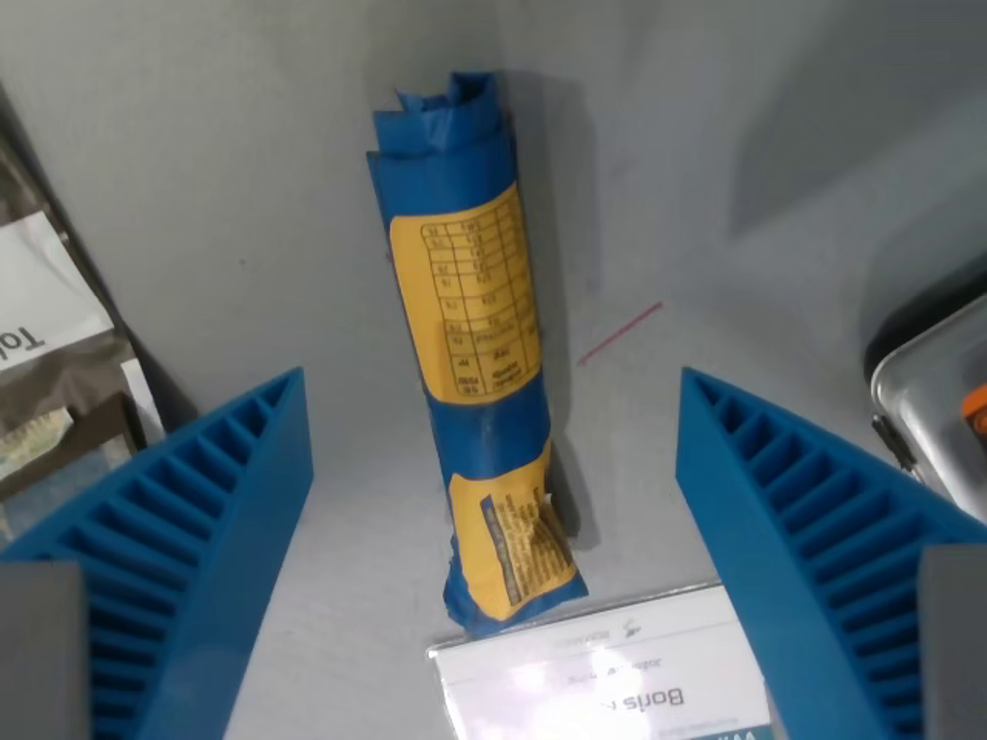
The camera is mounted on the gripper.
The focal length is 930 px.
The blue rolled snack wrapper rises 3.3 centimetres from the table.
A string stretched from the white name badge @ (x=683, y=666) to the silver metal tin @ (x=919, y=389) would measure 12.2 centimetres.
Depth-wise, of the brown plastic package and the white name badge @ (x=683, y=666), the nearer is the brown plastic package.
